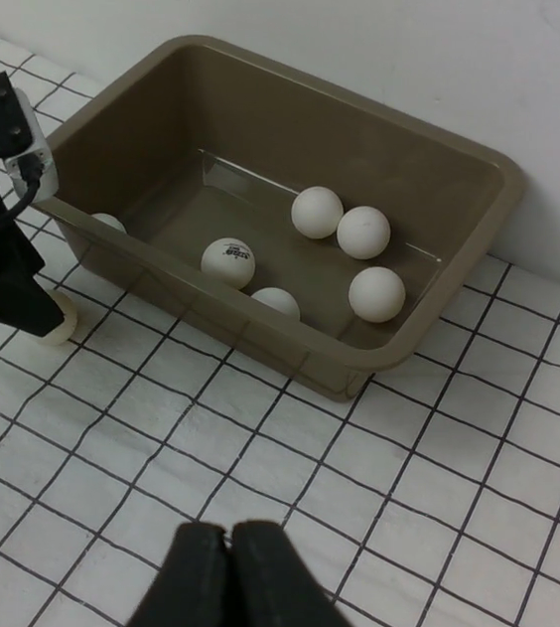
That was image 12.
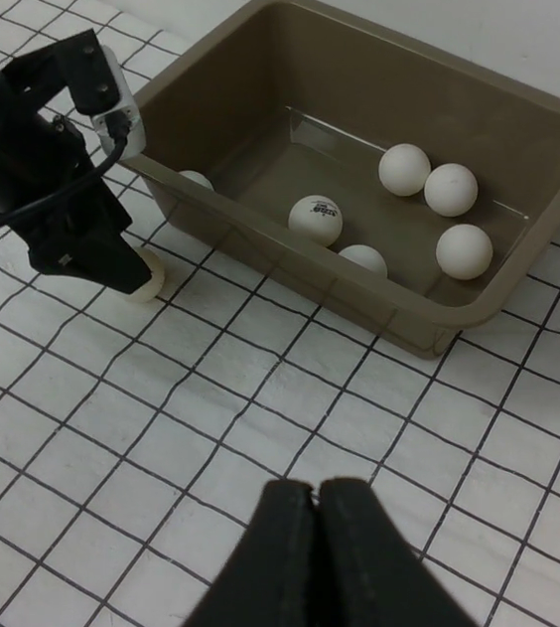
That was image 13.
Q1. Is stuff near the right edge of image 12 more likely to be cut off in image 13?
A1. Yes

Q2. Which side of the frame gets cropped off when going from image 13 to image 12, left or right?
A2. Left

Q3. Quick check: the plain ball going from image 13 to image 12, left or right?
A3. Left

